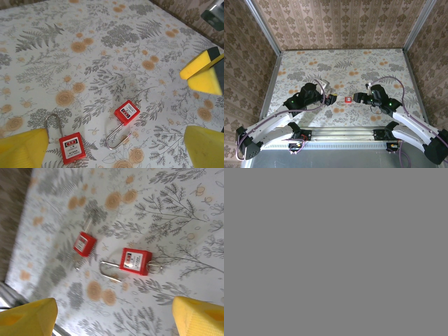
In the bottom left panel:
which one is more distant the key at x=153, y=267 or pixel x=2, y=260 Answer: Pixel x=2, y=260.
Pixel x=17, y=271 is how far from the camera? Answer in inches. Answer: 21.0 inches.
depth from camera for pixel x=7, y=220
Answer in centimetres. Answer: 62.2 centimetres.
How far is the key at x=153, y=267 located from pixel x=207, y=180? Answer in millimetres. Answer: 147 millimetres.
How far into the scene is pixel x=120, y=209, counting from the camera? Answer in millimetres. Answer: 276 millimetres.
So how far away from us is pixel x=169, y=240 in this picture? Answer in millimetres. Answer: 210 millimetres.
